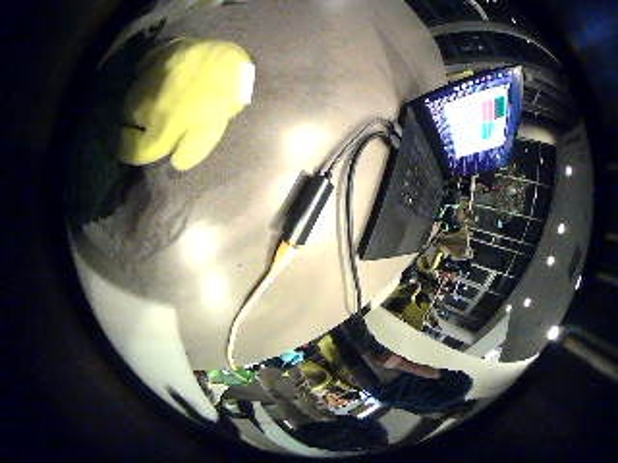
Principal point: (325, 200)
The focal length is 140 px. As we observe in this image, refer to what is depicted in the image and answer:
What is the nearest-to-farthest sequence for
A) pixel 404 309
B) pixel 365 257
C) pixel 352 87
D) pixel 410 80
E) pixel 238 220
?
1. pixel 238 220
2. pixel 352 87
3. pixel 365 257
4. pixel 410 80
5. pixel 404 309

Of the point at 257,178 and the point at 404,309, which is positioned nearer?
the point at 257,178

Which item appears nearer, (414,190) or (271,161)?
(271,161)

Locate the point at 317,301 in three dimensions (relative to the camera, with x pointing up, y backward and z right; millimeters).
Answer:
(-147, -166, -14)

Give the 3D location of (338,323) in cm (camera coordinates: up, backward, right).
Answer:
(-24.5, -21.2, 2.0)

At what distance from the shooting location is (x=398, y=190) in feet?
0.654

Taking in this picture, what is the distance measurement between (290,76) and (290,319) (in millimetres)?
266

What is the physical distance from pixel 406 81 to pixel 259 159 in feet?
0.960

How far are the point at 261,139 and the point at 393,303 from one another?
9.115 ft

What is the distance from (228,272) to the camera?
97 millimetres

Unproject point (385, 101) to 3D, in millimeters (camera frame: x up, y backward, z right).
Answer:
(132, -176, 81)

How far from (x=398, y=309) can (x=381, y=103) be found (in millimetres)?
2677

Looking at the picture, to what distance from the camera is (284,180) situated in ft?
0.381

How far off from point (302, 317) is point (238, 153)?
0.685 feet

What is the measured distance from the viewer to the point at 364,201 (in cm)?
18.1

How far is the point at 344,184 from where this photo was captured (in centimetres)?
15.7

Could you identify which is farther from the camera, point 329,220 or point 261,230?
point 329,220

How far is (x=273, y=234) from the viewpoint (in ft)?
0.385

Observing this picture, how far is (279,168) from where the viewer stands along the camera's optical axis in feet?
0.365

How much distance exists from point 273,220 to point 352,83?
0.166m

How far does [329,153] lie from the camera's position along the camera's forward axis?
5.41 inches

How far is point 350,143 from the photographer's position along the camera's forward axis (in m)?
0.135

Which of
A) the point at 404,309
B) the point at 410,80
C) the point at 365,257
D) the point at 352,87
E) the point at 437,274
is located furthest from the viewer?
the point at 437,274
